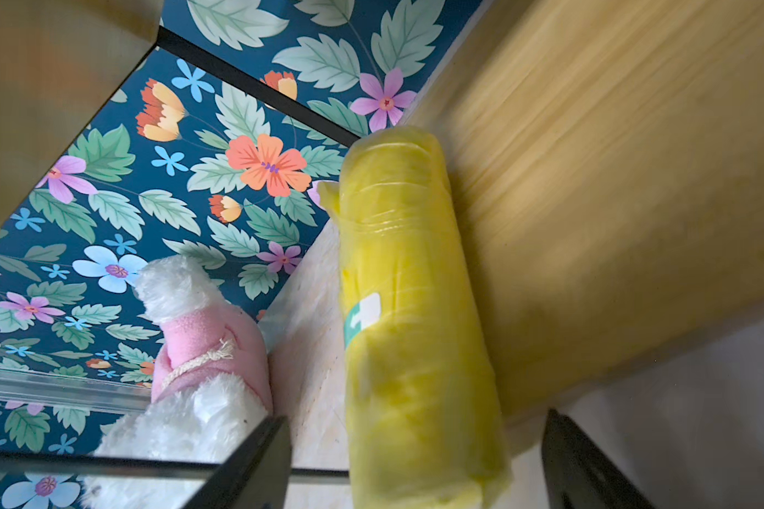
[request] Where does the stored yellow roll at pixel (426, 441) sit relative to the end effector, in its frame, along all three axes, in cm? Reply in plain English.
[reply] Should be 0.1 cm to the right, 1.0 cm down and 0.6 cm forward.
